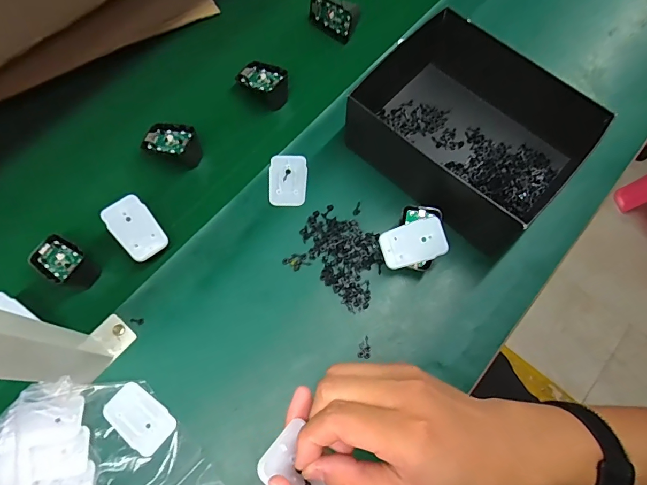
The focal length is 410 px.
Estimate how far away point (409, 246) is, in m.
0.441
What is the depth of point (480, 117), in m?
0.438
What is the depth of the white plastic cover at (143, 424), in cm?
40.7
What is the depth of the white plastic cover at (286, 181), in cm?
49.5
